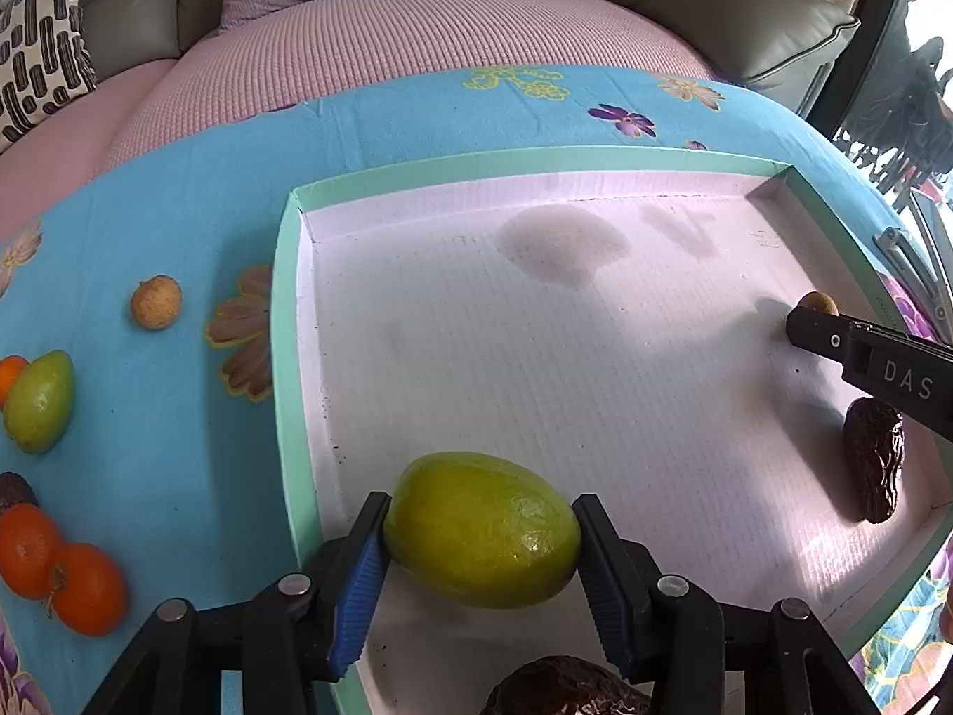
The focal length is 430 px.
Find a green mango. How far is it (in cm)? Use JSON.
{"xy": [482, 548], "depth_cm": 9.0}
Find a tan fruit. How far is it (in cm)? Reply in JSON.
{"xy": [155, 302], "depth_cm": 14.4}
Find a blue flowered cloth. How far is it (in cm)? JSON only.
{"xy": [141, 211], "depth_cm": 19.1}
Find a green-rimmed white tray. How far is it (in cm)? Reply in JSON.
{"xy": [285, 330], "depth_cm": 12.4}
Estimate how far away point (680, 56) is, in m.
0.357
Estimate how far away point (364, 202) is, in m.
0.162
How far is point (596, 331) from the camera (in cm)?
15.9
